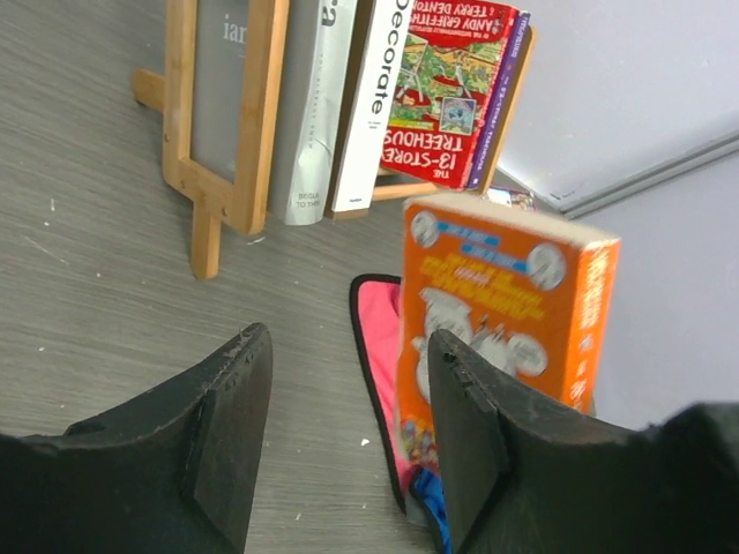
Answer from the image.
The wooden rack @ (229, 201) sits 0.28m from the gripper's fingertips.
